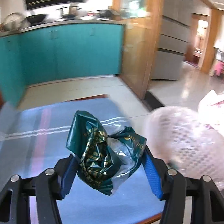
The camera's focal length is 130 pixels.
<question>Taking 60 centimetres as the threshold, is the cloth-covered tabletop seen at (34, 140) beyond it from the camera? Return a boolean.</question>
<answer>False</answer>
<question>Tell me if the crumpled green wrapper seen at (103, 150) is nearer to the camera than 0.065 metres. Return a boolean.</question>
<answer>False</answer>
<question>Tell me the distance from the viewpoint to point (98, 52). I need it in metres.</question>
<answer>1.425 metres</answer>
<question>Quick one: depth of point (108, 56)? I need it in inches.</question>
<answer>59.1 inches</answer>
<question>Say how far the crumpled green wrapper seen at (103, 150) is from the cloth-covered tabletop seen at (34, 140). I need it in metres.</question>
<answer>0.254 metres</answer>
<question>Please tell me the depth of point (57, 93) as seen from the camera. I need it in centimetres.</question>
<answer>128.0 centimetres</answer>
